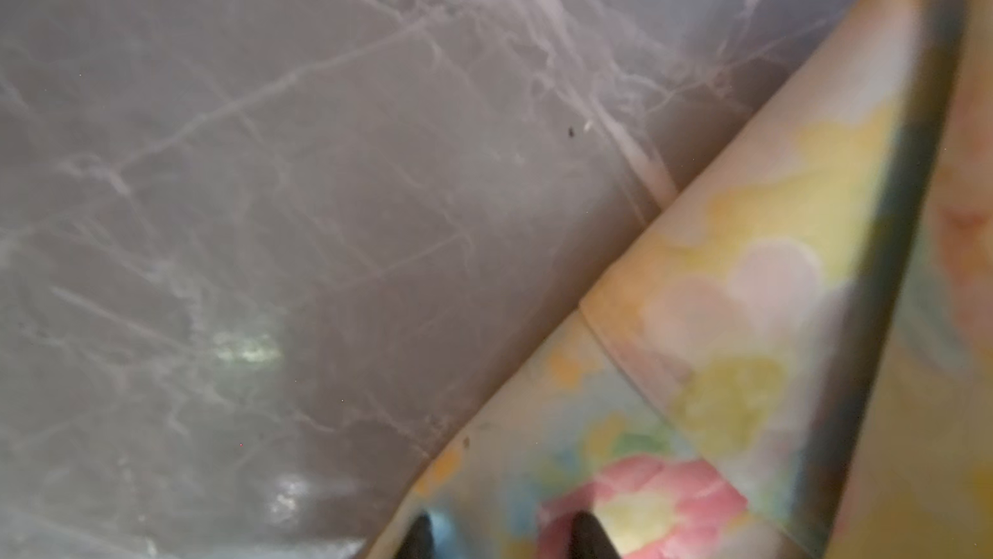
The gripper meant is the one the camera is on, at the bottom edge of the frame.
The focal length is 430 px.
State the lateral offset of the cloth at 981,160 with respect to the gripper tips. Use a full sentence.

Laterally, the cloth at 981,160 lies away from the gripper tips by 72 millimeters to the right.

